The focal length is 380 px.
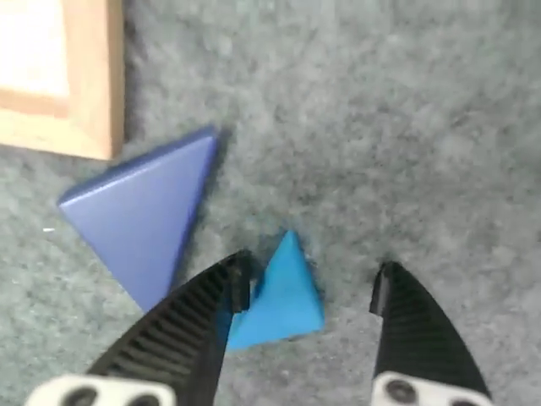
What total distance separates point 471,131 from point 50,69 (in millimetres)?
100

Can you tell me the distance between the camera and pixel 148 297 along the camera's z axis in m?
0.120

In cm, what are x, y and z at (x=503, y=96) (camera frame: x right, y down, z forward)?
(5.5, -2.4, 9.0)

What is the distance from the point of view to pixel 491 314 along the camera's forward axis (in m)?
0.122

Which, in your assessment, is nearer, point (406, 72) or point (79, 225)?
point (406, 72)

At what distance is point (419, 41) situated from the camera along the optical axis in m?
0.085

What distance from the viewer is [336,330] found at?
129 millimetres

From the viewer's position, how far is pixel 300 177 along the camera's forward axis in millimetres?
102

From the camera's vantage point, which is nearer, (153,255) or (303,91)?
(303,91)

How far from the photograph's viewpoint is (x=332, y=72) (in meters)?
0.089

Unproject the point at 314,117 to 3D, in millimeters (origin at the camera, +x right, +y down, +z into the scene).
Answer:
(12, -20, 94)

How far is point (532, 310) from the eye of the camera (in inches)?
4.74

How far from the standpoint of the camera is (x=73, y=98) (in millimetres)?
88

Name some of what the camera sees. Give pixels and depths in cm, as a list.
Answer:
- small light-blue triangle (282, 298): 12.2 cm

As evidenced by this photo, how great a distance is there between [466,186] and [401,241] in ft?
0.074

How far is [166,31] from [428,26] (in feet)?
0.189

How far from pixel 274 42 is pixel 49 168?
0.069 metres
